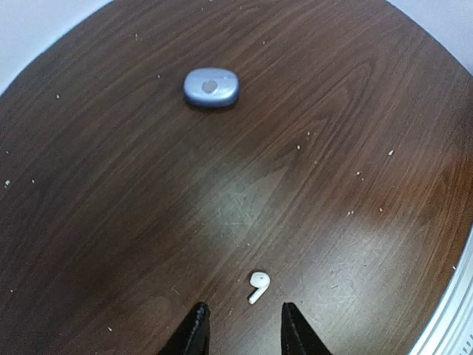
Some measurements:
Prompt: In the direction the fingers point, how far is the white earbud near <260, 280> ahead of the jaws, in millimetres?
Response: 105

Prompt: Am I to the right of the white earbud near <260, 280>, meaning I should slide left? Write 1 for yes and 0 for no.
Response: 0

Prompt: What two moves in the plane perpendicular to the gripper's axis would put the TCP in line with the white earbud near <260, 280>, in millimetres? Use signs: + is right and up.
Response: [15, -89]

